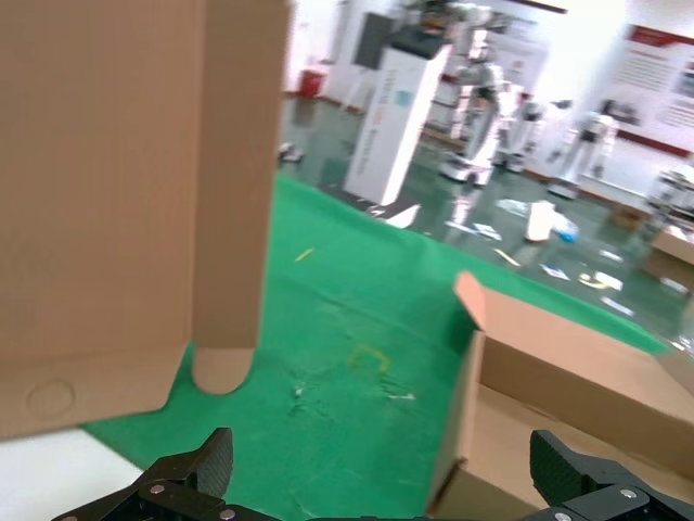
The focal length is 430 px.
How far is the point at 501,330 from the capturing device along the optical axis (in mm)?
436

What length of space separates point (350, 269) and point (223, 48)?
349 millimetres

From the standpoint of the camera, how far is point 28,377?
0.899 feet

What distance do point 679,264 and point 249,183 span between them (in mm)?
4594

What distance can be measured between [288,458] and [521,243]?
3.660 m

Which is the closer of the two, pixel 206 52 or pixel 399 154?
pixel 206 52

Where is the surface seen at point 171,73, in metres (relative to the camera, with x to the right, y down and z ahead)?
(-0.102, -0.109, 0.243)

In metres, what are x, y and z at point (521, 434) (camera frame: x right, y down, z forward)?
(0.150, 0.149, 0.368)

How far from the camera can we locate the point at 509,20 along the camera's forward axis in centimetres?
572.2

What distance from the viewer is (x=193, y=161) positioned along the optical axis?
0.876 feet

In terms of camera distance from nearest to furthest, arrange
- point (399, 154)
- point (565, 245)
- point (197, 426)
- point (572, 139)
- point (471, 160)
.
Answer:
point (197, 426) < point (399, 154) < point (565, 245) < point (471, 160) < point (572, 139)

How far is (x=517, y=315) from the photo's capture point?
50.9cm

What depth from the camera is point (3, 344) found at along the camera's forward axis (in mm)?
270

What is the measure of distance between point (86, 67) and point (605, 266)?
424.0 centimetres

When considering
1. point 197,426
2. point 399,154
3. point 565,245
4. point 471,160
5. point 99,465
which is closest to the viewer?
point 99,465

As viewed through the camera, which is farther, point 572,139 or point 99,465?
point 572,139

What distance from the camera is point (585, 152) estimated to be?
5.623 m

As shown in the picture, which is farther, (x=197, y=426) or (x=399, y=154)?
(x=399, y=154)

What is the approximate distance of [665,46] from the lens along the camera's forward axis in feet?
17.031

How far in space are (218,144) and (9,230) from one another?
129 mm

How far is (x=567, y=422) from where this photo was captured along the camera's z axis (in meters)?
0.401

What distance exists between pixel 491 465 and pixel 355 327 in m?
0.180

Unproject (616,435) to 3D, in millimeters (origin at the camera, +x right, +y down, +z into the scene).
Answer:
(248, 160, 390)
